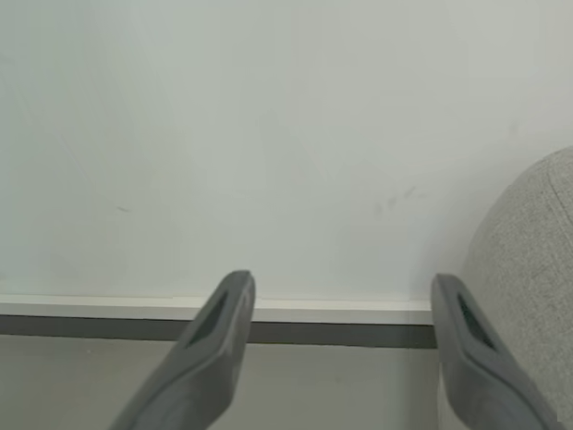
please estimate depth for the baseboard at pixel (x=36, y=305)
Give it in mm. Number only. 588
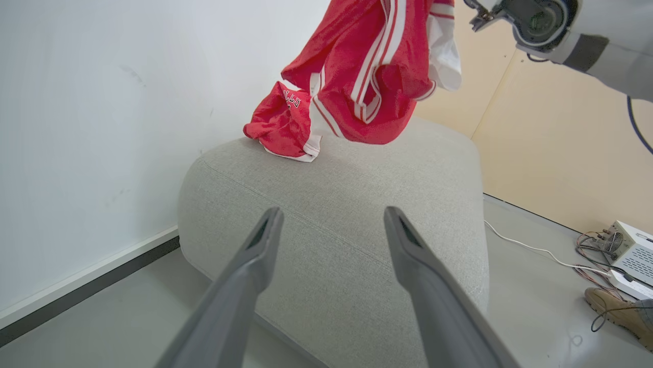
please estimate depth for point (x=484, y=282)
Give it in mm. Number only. 350
